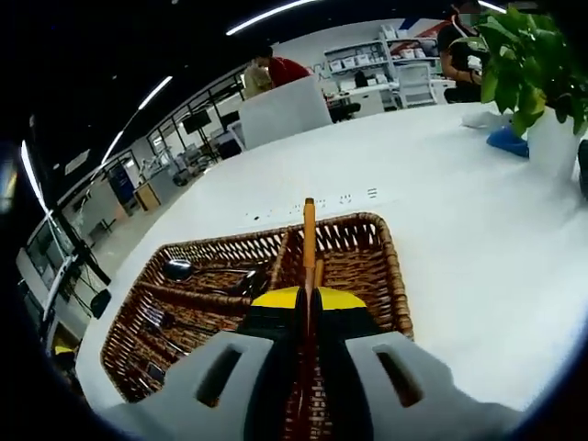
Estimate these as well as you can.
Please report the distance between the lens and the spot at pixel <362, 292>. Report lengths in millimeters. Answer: Around 161 mm.
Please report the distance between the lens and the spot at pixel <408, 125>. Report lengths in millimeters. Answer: Around 529 mm.
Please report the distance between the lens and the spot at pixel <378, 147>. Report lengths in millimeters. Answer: Around 451 mm.
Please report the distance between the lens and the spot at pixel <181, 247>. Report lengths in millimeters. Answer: Around 258 mm.
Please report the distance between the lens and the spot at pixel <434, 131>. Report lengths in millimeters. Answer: Around 435 mm.
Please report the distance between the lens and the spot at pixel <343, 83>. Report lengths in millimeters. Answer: Around 3663 mm.
